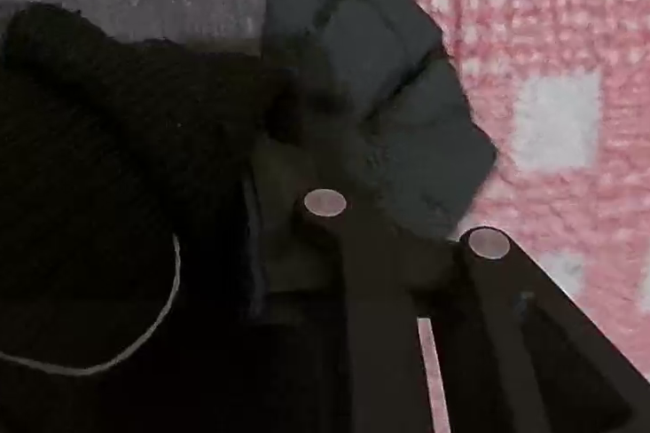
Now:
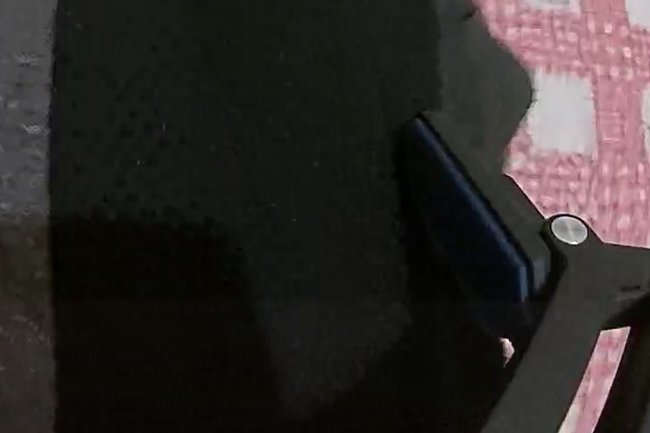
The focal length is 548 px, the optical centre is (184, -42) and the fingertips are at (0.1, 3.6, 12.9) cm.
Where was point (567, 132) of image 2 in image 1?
[559, 145]
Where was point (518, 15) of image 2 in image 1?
[508, 3]
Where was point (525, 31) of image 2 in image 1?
[517, 24]
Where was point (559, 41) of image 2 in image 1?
[562, 27]
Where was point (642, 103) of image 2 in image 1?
out of view
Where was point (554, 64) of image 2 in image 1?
[552, 63]
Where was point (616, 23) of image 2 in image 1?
out of view
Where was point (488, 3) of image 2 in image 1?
[467, 1]
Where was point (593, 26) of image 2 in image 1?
out of view
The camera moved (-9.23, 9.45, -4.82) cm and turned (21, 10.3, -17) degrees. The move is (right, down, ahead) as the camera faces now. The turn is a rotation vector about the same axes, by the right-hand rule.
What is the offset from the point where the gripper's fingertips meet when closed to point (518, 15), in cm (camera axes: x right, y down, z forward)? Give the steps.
Same point in image 1: (508, 3)
Lens distortion: noticeable, but triangulation still works here
Without the rotation = (508, 3) rotated by (-21, -10.3, 17) degrees = (362, 293)
Disparity in y = 293 - 15 = 278 px
Pixels from centre = 293 - (-42) = 335 px
Depth = (focal length × move down - pixels from centre × move ahead) / disparity = (548 × 9.45 - 335 × (-4.82)) / 278 = (5178.6 - (-1614.7)) / 278 = 6793.3 / 278 = 24.4 cm
Right of the camera ≈ 17.3 cm
Down from the camera ≈ 2.9 cm
Offset = (right, down, depth) - fingertips = (17.3, 2.9, 24.4) - (0.1, 3.6, 12.9) = (17.2, -0.7, 11.5) cm
Would the fingertips close on that exact spot? no
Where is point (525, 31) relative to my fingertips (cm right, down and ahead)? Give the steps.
Same point in image 1: (517, 24)
Lens distortion: noticeable, but triangulation still works here
Without the rotation = (517, 24) rotated by (-21, -10.3, 17) degrees = (367, 320)
Disparity in y = 320 - 31 = 289 px
Pixels from centre = 320 - (-42) = 362 px
Depth = (focal length × move down - pixels from centre × move ahead) / disparity = (548 × 9.45 - 362 × (-4.82)) / 289 = (5178.6 - (-1744.84)) / 289 = 6923.44 / 289 = 24.0 cm
Right of the camera ≈ 17.6 cm
Down from the camera ≈ 3.7 cm
Offset = (right, down, depth) - fingertips = (17.6, 3.7, 24.0) - (0.1, 3.6, 12.9) = (17.5, 0.1, 11.1) cm
Would the fingertips close on that exact spot? no
